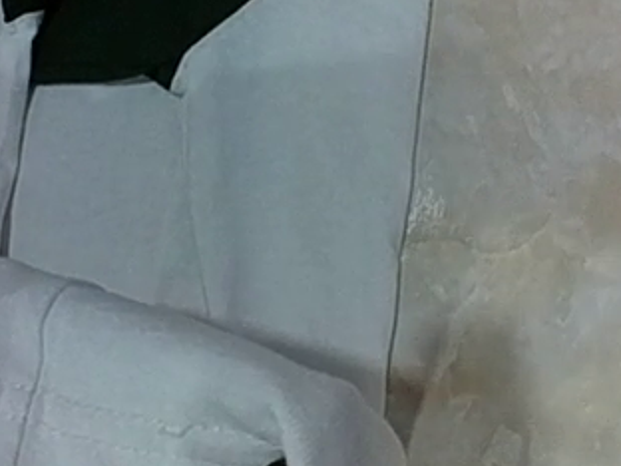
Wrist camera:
Question: Camera distance of the point at 84,96 (millimeters)? Tell me briefly.
Answer: Close to 272 mm.

Question: As seen in the photo, which lies farther from the camera: the point at 182,363 or the point at 446,257? Tell me briefly.
Answer: Farther: the point at 446,257

Question: What's the z-distance of the point at 8,237 from the camera (millimeters)? Tell me briefly.
Answer: Approximately 274 mm.

Question: Give an estimate of the distance between the point at 152,102 and the point at 8,237. Give it in millimeters. Tell me briefly.
Answer: roughly 87 mm

Question: Distance from the point at 558,289 to the point at 84,96 (millimeters)? Tell me briefly.
Answer: 206 mm

Question: Camera-to-point at 16,128 range (millimeters)? Tell me briefly.
Answer: Approximately 275 mm.

Question: Distance, the point at 182,363 to the point at 446,257 (millimeters)? Tell me briefly.
Answer: It comes to 159 mm.

